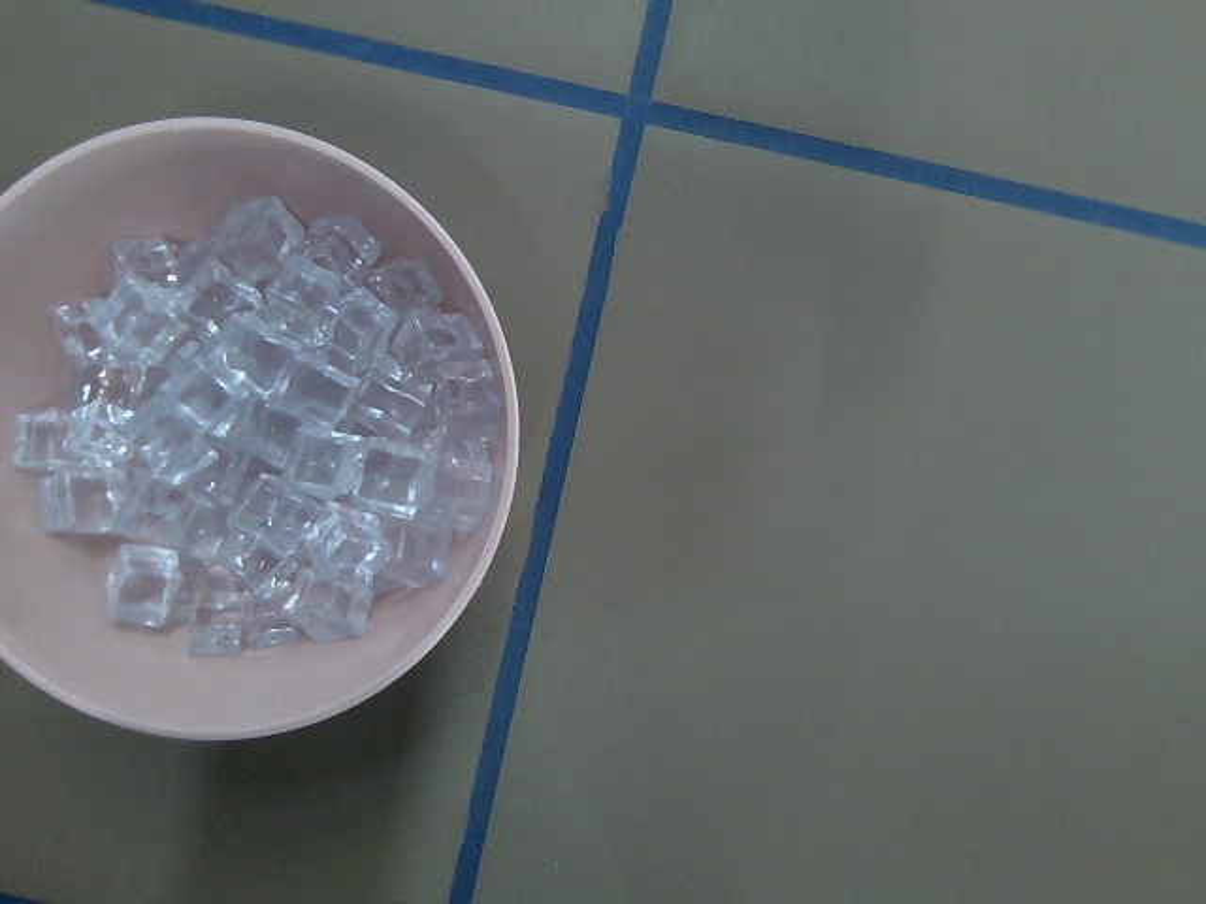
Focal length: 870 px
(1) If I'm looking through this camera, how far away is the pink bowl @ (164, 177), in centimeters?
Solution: 30.4 cm
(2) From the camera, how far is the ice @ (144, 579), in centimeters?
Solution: 33.2 cm
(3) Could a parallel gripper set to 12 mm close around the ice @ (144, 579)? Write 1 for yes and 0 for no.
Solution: 0
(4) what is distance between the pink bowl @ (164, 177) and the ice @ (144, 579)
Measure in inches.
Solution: 5.9 in
